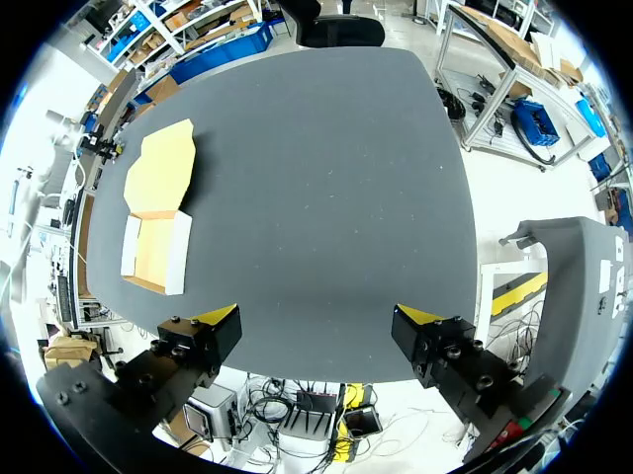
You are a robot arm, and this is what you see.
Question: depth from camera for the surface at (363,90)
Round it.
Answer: 31 centimetres

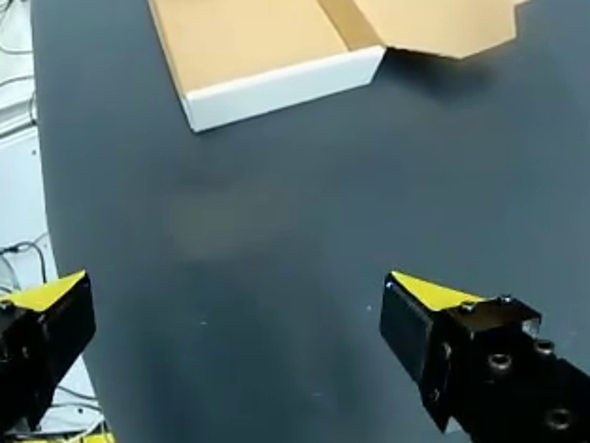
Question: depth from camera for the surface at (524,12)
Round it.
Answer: 34 centimetres

